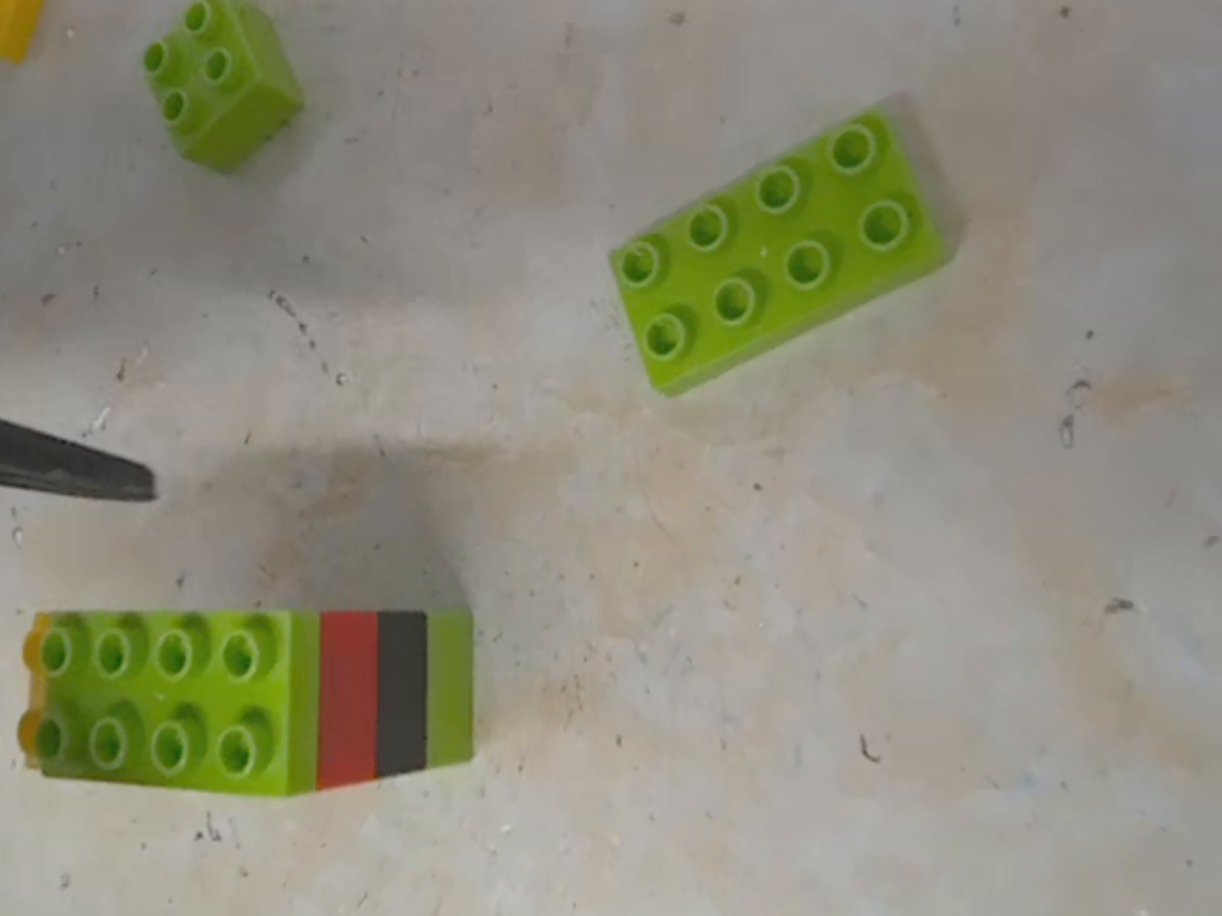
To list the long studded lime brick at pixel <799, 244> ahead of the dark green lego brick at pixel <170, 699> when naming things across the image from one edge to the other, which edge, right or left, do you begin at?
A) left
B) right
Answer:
B)
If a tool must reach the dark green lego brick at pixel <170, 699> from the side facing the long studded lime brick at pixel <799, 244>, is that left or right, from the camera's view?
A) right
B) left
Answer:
A)
